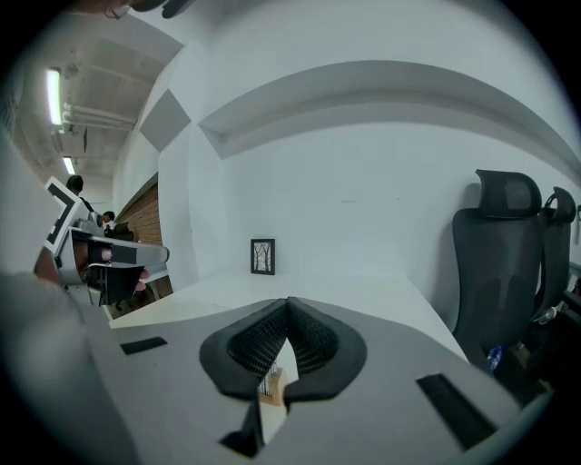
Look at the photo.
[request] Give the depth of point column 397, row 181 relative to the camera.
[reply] 38 cm.
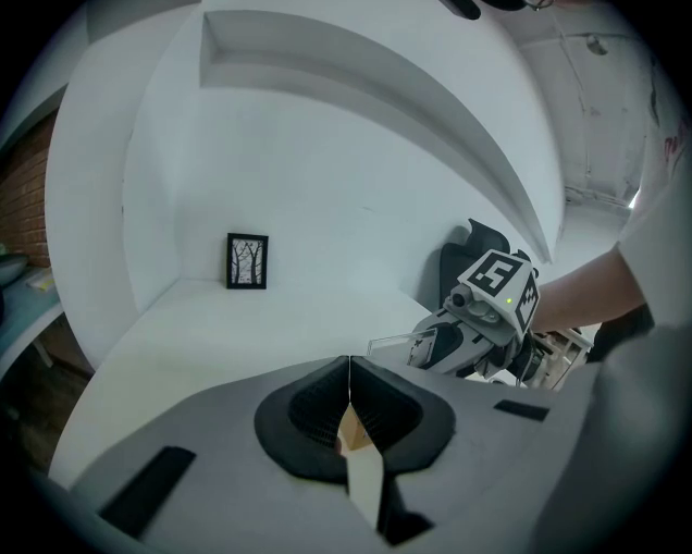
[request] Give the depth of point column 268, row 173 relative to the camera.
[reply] 37 cm.
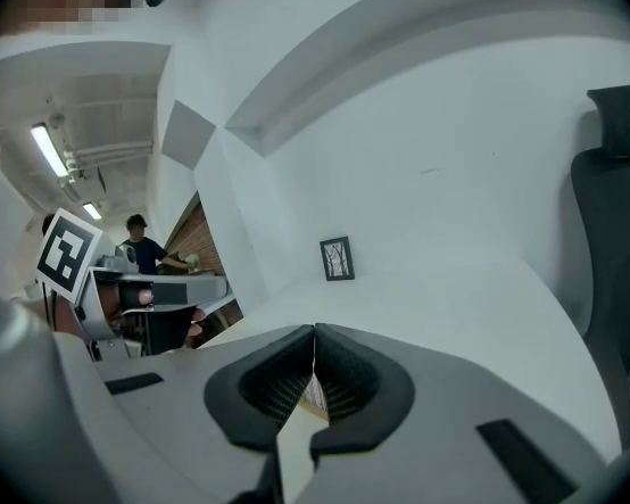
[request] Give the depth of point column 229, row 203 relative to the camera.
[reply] 63 cm.
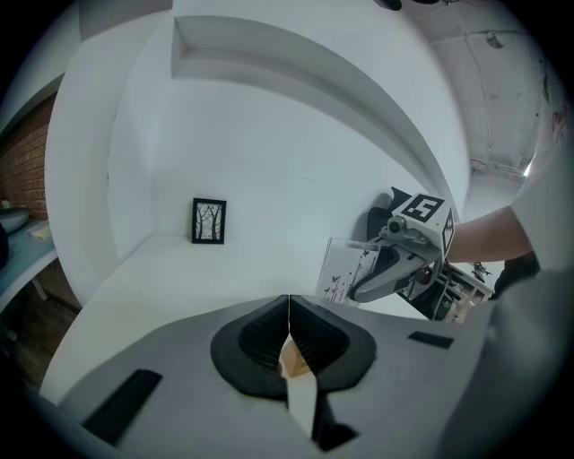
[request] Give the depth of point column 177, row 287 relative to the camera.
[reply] 23 cm.
